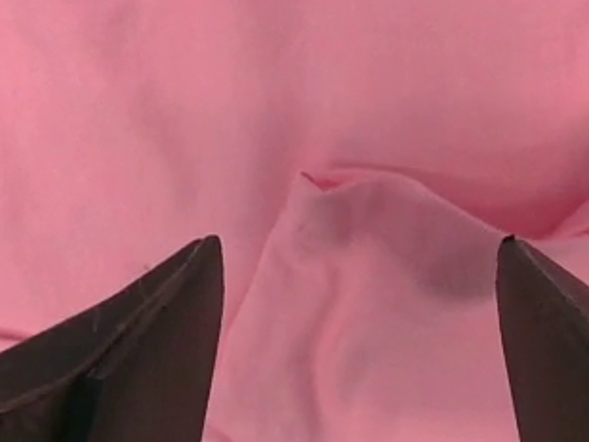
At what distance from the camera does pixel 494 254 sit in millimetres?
197

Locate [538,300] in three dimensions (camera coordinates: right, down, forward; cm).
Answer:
(3.7, 1.2, 11.2)

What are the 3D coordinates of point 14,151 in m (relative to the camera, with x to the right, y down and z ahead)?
(-0.076, -0.019, 0.210)

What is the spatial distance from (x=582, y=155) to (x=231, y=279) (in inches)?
3.88

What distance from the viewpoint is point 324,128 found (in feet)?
0.635

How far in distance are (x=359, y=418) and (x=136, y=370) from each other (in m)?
0.131

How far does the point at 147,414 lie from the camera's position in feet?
0.336

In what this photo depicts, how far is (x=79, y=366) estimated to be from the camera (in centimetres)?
8.8

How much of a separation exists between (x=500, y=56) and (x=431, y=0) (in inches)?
0.87

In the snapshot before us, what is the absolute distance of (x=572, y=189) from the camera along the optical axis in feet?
0.617

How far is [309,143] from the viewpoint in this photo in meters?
0.195

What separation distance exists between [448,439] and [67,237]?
0.120 m

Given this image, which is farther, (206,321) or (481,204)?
(481,204)

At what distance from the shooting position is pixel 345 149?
0.194 m

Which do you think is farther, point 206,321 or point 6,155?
point 6,155

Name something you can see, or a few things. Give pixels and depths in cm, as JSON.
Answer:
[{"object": "sleeve", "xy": [578, 204], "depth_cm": 18.9}]

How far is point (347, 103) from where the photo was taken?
7.53 inches

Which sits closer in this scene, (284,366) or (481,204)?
(481,204)
